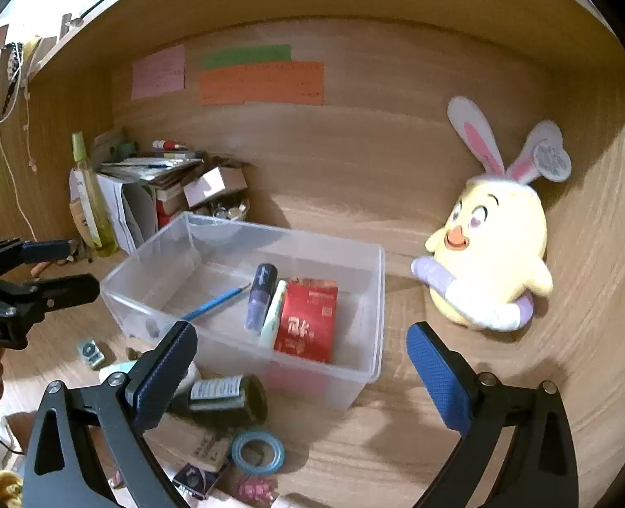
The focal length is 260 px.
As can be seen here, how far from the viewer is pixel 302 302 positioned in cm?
26.8

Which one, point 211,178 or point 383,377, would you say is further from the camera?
point 211,178

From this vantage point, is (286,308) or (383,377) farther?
(286,308)

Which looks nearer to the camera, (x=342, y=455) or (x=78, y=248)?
(x=342, y=455)

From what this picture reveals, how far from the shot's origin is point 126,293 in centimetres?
21.7

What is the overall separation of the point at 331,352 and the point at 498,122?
0.358 m

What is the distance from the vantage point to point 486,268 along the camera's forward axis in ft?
0.688

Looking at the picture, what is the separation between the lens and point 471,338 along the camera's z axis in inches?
10.23

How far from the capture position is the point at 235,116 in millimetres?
344

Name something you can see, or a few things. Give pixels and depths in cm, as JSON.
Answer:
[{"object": "soft plush chick", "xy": [487, 252], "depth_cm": 21.0}, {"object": "blue tape roll", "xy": [258, 451], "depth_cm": 15.7}, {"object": "dark bottle", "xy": [226, 399], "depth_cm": 15.2}, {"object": "glossy red paper packet", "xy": [307, 320], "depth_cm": 25.5}, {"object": "matt wood-grain desk", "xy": [408, 447], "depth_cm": 16.1}]

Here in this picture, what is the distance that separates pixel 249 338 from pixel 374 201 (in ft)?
0.836

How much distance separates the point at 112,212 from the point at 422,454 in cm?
50.1

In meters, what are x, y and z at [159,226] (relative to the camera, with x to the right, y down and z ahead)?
(-0.242, -0.044, 0.353)

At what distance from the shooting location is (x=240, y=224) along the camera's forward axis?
0.297 m

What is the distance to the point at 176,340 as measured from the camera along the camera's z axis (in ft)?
0.277

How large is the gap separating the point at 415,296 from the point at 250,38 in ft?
1.429

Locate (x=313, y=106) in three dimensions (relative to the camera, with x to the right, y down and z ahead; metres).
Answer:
(0.004, -0.203, 0.312)

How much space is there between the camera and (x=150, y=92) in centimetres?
33.9
